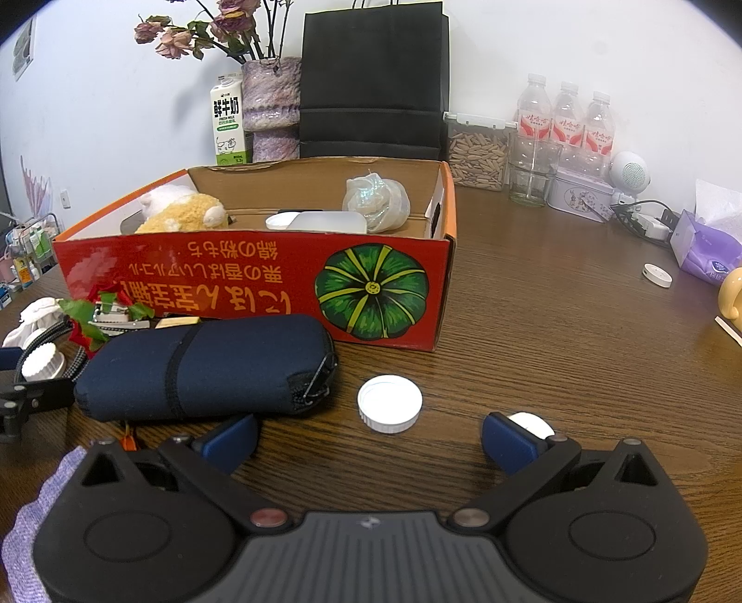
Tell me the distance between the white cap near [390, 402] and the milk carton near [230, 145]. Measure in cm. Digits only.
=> 69.8
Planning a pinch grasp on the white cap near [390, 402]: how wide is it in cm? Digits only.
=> 3.0
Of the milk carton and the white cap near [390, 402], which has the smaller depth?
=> white cap
